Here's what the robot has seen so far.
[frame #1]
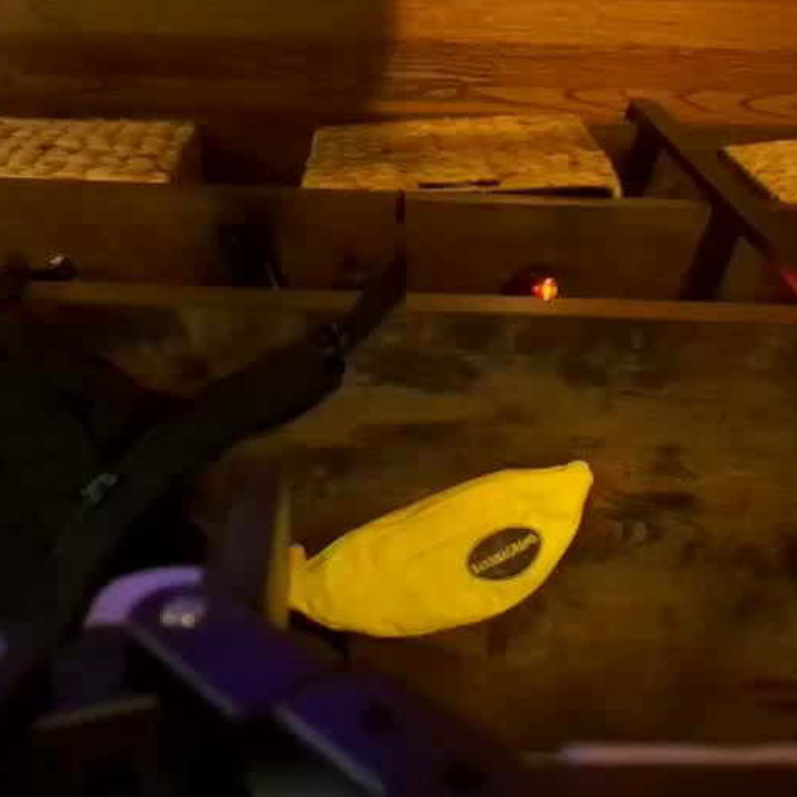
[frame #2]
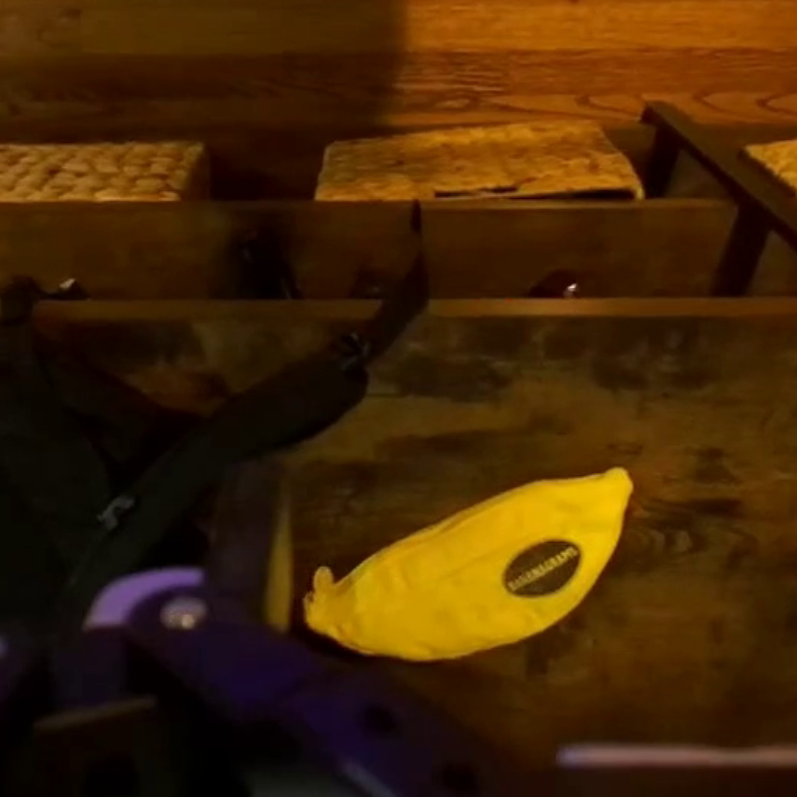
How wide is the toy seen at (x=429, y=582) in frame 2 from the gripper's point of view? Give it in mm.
Best guess: 86 mm.
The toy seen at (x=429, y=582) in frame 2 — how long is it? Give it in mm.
195 mm.
